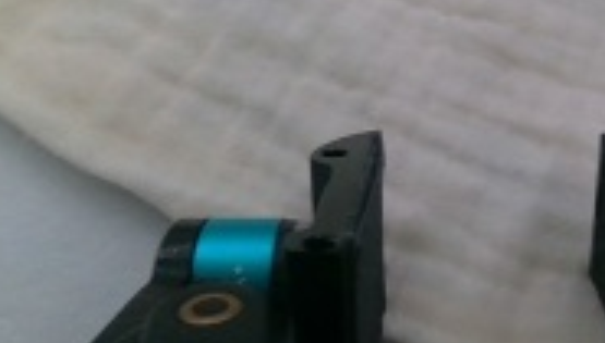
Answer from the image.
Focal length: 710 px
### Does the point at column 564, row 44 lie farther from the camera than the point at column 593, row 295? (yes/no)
Yes

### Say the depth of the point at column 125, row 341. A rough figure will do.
About 73 mm

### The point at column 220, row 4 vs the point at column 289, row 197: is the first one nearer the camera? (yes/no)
No

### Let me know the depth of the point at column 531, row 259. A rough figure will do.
About 108 mm

